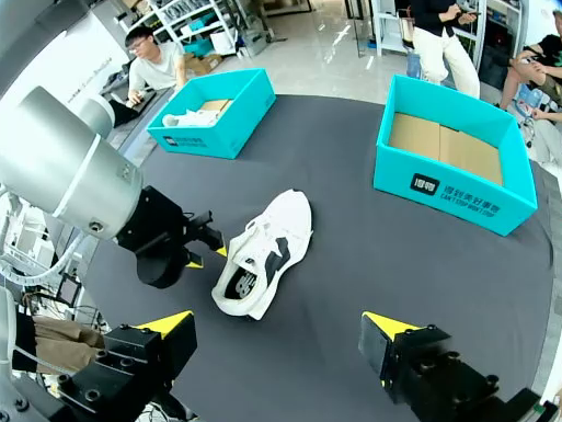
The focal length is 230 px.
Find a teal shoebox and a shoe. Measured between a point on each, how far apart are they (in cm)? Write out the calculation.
Teal shoebox: pixel (248, 89), depth ≈ 58.2 cm
Shoe: pixel (273, 242), depth ≈ 42.3 cm
Gap in the image plane ≈ 44.9 cm
Depth gap = 58.2 − 42.3 = 15.9 cm
Total distance = √(gap in the image plane² + depth gap²) = √(44.9² + 15.9²) = 47.6 cm
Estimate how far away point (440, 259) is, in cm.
38.5
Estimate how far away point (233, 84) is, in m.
0.718
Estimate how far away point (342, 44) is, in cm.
222.5
